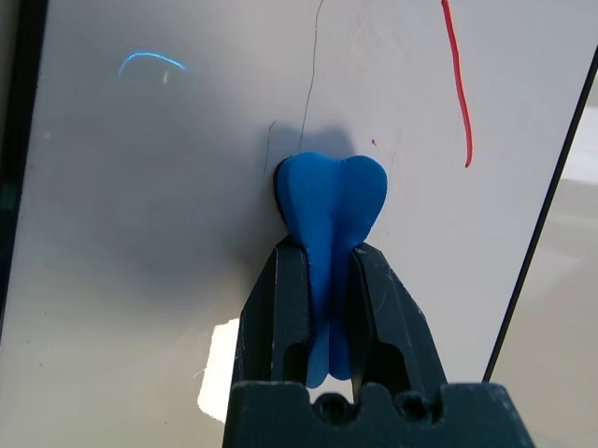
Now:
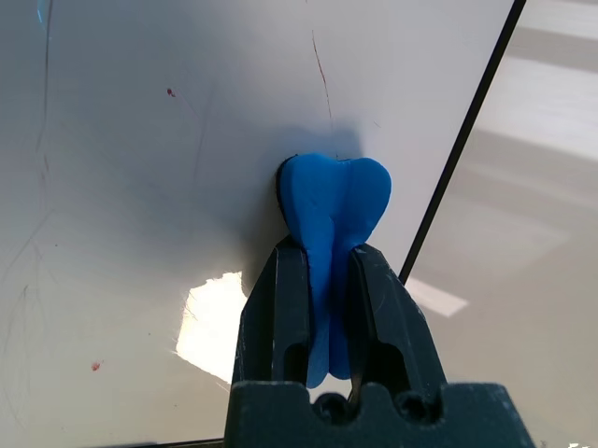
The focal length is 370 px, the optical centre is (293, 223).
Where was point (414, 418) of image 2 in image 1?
on the gripper
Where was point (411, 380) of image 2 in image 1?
on the gripper
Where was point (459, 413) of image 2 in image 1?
on the gripper
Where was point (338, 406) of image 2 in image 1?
on the gripper
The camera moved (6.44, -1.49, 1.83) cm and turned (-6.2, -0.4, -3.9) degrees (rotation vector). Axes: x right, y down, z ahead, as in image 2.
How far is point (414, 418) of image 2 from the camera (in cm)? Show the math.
Same point in image 1: it moves with the camera, so can't triangulate
Depth by eye ≈ 6.4 cm
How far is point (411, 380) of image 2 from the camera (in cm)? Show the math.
Same point in image 1: it moves with the camera, so can't triangulate
Depth by eye ≈ 7.3 cm
